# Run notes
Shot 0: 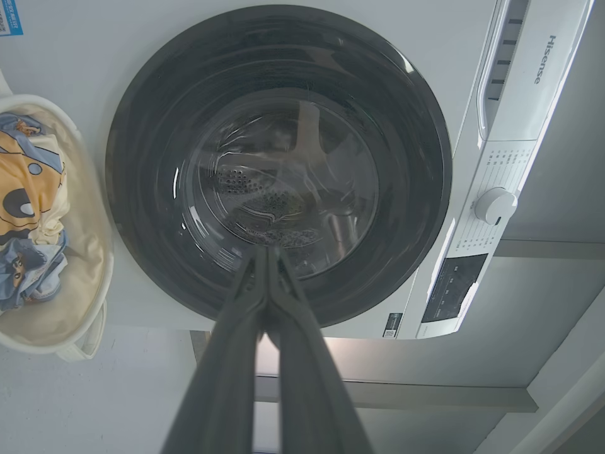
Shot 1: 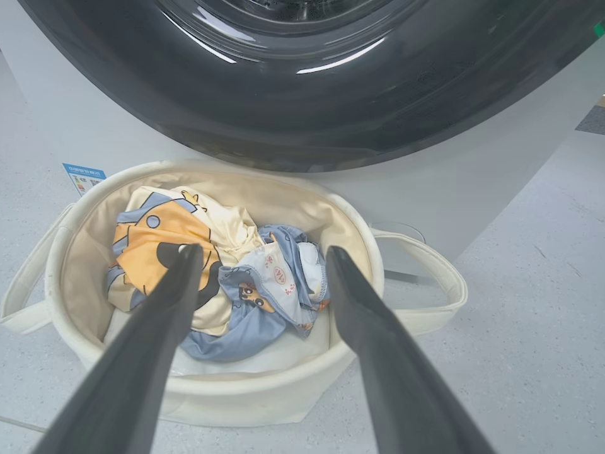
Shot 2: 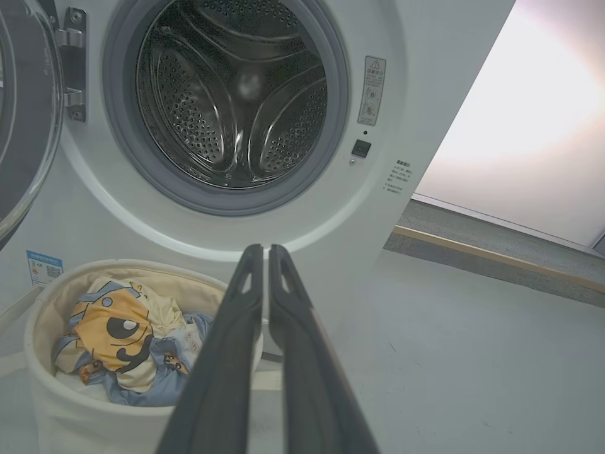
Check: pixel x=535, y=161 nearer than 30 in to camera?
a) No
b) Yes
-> a) No
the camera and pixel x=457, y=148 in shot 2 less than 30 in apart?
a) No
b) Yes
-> a) No
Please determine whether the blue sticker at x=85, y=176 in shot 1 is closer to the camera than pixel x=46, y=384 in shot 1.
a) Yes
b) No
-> b) No
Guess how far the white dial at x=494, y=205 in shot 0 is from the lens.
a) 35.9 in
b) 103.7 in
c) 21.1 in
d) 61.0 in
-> c) 21.1 in
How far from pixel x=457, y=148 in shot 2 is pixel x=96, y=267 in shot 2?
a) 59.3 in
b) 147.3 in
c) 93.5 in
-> a) 59.3 in
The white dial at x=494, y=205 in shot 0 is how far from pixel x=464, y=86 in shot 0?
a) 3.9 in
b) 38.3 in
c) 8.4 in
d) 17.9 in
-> c) 8.4 in
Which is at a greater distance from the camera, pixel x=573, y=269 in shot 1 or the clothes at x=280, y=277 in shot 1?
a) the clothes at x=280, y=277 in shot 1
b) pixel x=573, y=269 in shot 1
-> b) pixel x=573, y=269 in shot 1
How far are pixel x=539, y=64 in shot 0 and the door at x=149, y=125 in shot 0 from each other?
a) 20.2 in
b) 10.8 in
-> a) 20.2 in
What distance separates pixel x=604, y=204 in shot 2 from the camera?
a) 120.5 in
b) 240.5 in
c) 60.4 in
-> c) 60.4 in
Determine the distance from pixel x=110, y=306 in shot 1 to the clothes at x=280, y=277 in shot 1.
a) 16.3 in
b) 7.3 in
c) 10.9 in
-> b) 7.3 in
